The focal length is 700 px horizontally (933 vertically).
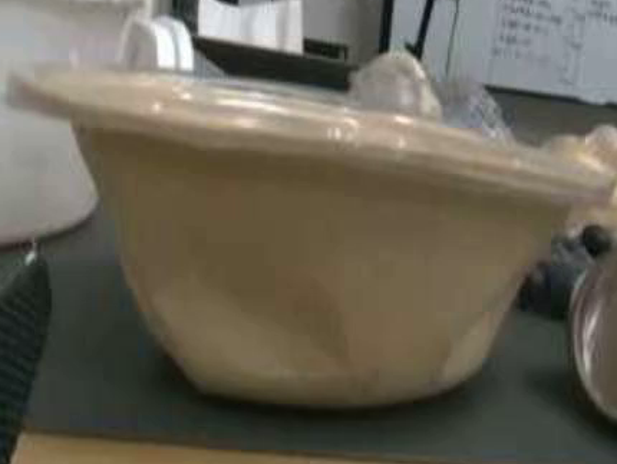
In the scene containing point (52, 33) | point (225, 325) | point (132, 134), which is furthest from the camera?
point (52, 33)

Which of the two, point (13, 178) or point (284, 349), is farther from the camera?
point (13, 178)

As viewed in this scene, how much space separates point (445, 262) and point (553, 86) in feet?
8.907

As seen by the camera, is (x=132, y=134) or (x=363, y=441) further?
(x=363, y=441)

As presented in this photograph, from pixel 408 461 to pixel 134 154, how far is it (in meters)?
0.099

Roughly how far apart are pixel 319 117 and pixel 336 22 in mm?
2662

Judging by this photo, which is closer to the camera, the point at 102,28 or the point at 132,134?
the point at 132,134

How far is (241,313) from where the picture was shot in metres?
0.190

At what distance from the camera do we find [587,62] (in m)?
2.722

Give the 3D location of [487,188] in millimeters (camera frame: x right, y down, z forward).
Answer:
(45, -8, 180)

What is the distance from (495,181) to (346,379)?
0.197ft

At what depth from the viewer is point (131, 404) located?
20.3cm

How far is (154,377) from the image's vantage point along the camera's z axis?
0.720 ft

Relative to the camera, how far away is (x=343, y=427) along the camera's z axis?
21.0 cm

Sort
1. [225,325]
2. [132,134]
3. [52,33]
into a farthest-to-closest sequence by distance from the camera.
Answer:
[52,33]
[225,325]
[132,134]

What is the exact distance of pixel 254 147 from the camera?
6.35 inches

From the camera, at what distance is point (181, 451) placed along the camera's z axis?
18.6 centimetres

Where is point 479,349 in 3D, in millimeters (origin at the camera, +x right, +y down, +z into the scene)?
(56, 29, 232)

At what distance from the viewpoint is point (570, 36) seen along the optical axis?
269.4 centimetres

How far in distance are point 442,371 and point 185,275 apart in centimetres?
8.4

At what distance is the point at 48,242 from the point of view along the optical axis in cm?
31.7

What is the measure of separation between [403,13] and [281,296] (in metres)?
2.511

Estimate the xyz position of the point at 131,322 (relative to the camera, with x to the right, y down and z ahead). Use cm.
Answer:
(-6.5, 2.5, 25.2)
